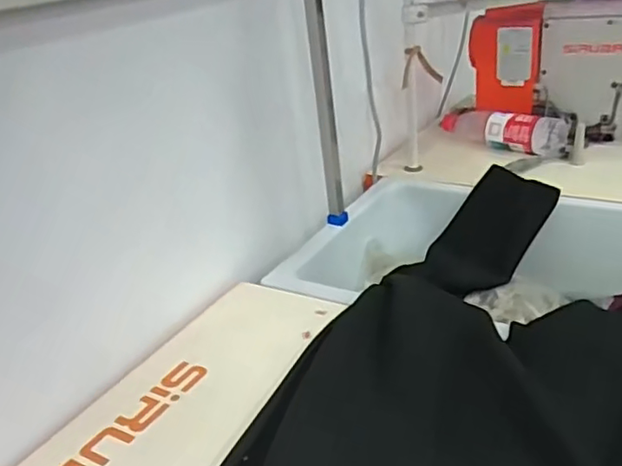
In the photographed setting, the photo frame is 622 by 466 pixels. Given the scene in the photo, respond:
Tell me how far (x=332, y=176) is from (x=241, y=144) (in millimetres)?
143

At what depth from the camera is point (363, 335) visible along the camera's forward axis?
58.9 centimetres

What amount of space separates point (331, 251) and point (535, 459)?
463 millimetres

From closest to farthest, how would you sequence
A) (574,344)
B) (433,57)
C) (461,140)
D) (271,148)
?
(574,344)
(271,148)
(461,140)
(433,57)

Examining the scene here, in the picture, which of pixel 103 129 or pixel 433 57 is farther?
pixel 433 57

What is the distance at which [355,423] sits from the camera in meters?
0.468

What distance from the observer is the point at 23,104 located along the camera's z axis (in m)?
0.503

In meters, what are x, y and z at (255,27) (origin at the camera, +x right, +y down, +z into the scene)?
(-0.067, -0.250, 0.741)

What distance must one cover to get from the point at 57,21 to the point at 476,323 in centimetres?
46.6

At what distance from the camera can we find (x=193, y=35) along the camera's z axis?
0.666 metres

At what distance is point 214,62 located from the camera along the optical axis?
2.306 ft

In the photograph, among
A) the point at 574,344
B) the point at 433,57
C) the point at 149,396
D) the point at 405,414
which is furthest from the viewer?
the point at 433,57

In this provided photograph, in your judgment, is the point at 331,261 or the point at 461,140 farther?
the point at 461,140

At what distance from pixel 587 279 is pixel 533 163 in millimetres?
210

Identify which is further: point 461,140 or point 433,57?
point 433,57

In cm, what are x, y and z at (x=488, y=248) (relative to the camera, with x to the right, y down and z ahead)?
(24.4, 2.1, 82.6)

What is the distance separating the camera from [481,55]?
106.0cm

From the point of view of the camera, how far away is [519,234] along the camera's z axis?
83.4 cm

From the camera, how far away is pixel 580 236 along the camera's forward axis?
863 mm

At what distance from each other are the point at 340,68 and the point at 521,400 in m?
0.608

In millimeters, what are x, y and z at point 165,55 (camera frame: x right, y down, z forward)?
(-152, -185, 641)

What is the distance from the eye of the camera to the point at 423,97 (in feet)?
4.107

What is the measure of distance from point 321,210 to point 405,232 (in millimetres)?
136
